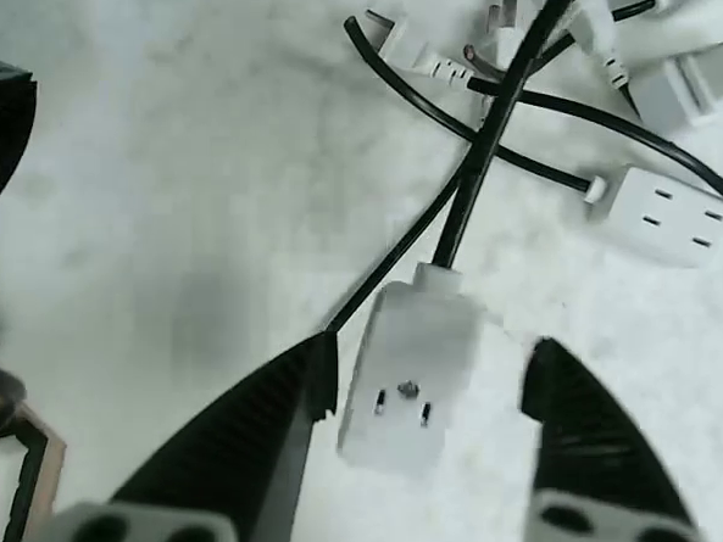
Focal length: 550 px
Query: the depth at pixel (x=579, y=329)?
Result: 23.7 centimetres.
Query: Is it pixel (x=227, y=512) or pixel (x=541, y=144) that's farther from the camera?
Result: Pixel (x=541, y=144).
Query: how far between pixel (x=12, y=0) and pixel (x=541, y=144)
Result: 23.3 centimetres.
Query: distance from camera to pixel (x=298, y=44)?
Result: 23.6 centimetres.
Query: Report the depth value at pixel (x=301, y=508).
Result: 23.8 centimetres.
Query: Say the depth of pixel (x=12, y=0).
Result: 23.5 centimetres.
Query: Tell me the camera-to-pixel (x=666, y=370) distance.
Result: 23.7 centimetres.
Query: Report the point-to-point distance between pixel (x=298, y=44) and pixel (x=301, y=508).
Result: 19.9 centimetres.
